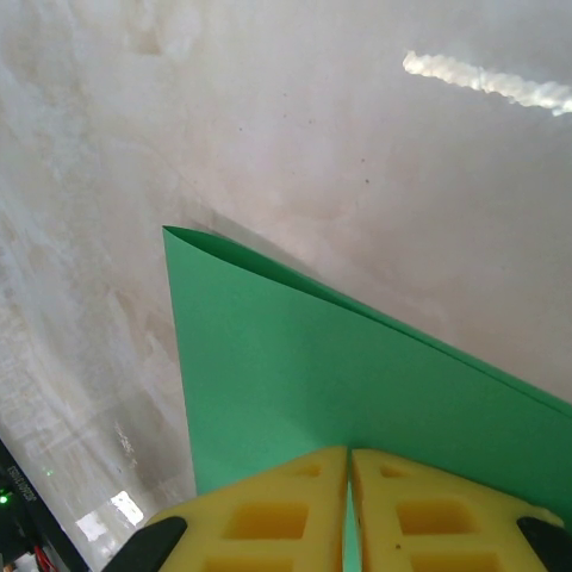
the sheet near (329, 381) depth = 3 inches.
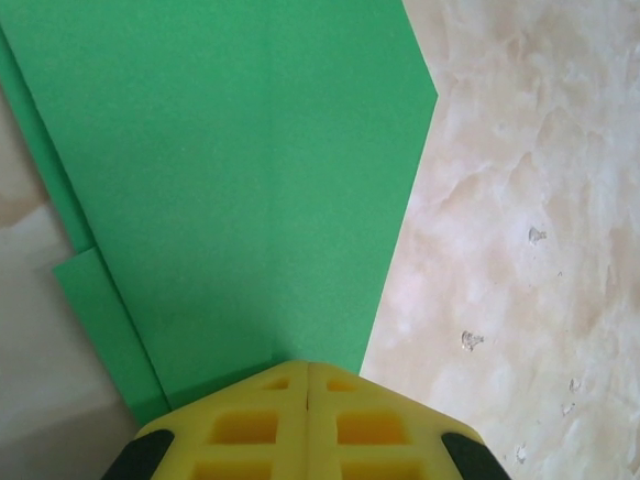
the green paper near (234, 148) depth = 3 inches.
